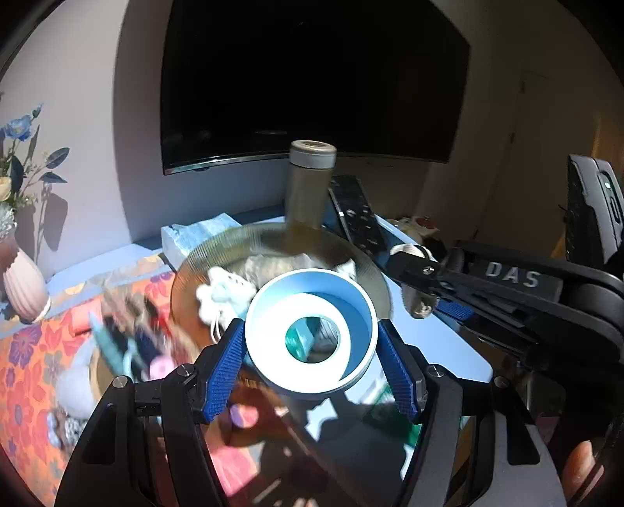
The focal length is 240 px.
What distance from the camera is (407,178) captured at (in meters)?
0.89

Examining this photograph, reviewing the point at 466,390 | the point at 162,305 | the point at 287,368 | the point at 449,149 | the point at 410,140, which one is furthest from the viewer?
the point at 449,149

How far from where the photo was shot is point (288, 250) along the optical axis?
1.342 ft

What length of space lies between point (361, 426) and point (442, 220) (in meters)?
1.56

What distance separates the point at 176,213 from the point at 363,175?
0.55 meters

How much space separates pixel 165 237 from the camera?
33.9 cm

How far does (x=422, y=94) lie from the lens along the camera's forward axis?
0.50m

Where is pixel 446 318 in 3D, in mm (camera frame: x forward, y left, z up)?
(350, -231, -98)

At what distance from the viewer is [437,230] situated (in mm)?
1045

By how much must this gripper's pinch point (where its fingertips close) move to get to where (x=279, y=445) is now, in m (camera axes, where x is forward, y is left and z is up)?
(0.055, 0.029, -0.150)

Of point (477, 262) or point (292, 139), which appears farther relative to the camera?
point (292, 139)

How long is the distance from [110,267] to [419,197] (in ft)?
3.90

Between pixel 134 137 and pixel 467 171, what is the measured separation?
5.581 feet

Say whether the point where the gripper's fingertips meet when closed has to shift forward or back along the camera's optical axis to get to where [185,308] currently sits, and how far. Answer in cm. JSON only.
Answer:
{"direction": "forward", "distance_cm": 12.0}

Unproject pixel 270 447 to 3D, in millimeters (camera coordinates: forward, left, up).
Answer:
(182, 38, -186)

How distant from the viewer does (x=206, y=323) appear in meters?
0.26

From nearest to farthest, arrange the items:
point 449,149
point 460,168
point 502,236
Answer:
point 449,149
point 460,168
point 502,236

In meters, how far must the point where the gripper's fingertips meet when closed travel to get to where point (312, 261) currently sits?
0.26

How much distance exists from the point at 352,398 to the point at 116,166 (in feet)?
1.70

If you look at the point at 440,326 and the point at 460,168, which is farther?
the point at 460,168

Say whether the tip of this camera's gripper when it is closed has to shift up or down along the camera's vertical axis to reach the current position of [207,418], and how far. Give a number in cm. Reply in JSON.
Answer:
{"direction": "down", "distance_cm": 1.7}

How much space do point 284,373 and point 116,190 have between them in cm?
45.1

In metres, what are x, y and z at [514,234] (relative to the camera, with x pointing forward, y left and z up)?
(1.642, -1.947, 0.250)

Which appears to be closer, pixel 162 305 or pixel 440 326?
pixel 162 305

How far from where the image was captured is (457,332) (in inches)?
13.76

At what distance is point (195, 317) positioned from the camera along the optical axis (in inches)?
10.26

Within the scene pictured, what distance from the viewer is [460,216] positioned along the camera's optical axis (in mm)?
1622
